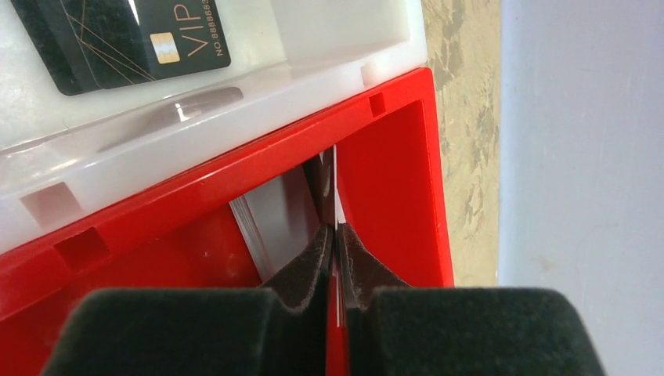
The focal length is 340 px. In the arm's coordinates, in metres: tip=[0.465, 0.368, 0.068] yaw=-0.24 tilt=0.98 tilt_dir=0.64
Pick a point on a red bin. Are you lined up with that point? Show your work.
Red bin: pixel (387, 181)
Where the gripper would land, going straight down: (281, 211)
Gap right in the image: about 0.031 m
Gap up in the image: about 0.018 m
Image right, in the arm's axes = (cos(yaw), sin(yaw)) = (cos(-0.24), sin(-0.24)) = (0.971, -0.238)
Image up, in the arm's axes = (-sin(yaw), cos(yaw)) = (0.238, 0.971)
Move = gap right * image right + gap up * image up = 0.031 * (0.971, -0.238) + 0.018 * (0.238, 0.971) = (0.034, 0.010) m
Target = tip + move = (0.465, 0.368) + (0.034, 0.010) = (0.499, 0.378) m
Length of the move = sqrt(0.034^2 + 0.010^2) = 0.035 m
Lined up (within 0.02 m)? 0.035 >= 0.02, so no
